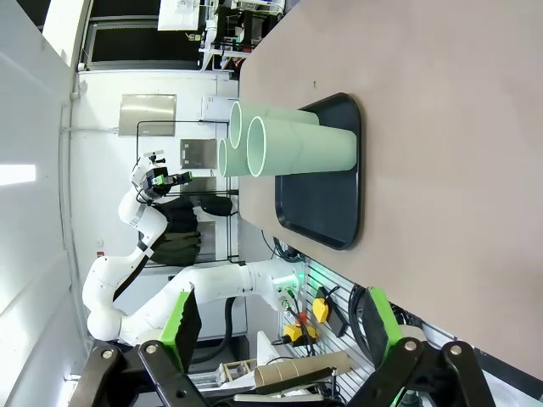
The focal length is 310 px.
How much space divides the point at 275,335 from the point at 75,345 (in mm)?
2817

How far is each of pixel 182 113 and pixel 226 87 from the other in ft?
2.482

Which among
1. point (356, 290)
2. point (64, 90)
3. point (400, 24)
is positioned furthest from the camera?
point (64, 90)

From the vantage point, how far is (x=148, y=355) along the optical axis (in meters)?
0.090

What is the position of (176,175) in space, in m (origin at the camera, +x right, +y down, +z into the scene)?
(-0.290, -0.113, 0.888)

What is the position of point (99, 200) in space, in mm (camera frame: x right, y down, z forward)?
(-2465, -186, 3894)

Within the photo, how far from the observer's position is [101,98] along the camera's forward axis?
3739 millimetres

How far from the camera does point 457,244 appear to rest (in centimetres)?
29.6

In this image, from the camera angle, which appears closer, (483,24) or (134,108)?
(483,24)

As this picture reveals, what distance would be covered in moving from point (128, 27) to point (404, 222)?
5042 mm

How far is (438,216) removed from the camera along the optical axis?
12.75 inches

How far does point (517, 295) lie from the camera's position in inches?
8.67

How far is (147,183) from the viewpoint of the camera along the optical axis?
885 mm

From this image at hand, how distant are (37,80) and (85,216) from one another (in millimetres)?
2058

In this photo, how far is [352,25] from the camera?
1.455ft

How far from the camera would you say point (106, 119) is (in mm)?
3800

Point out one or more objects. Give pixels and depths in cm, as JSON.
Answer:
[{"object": "cups", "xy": [298, 149], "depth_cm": 41.4}]
